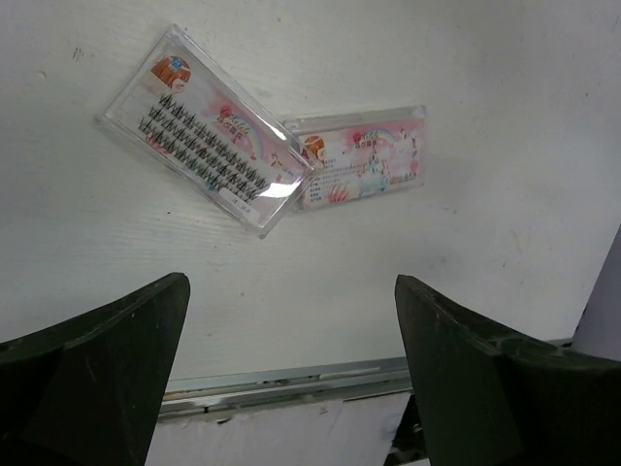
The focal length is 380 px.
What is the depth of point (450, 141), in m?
0.327
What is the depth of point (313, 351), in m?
0.334
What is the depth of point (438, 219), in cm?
35.0
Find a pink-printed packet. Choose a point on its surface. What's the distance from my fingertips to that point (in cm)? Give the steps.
Where the fingertips would meet: pixel (289, 279), depth ≈ 14.9 cm
Pink-printed packet: pixel (370, 152), depth ≈ 27.6 cm
Ahead = object depth - fingertip depth = 27.6 - 14.9 = 12.7 cm
Right of the fingertips ≈ 5.4 cm
Down from the fingertips ≈ -7.7 cm
Total distance = √(ahead² + right² + down²) = √(12.7² + 5.4² + (-7.7)²) = 15.8 cm
